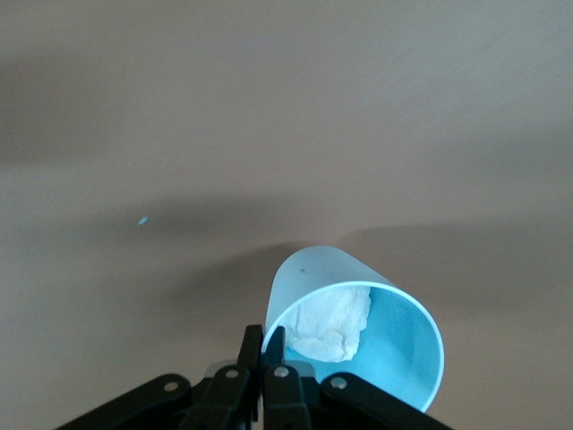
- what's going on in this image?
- A black gripper is at the rim of a tilted light blue cup with a crumpled white wad inside, against a plain greyish-beige surface.
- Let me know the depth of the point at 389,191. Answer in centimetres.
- about 24.7 cm
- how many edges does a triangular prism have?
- 9
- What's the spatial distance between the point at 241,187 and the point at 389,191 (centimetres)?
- about 10.8 cm
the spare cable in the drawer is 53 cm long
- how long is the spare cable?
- 53 cm
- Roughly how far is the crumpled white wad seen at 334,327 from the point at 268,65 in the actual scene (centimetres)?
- about 17.6 cm
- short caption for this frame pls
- Gripper at a tilted light blue cup
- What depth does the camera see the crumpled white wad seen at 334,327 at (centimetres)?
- about 20.0 cm
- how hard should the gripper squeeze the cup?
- gently, so it doesn't deform
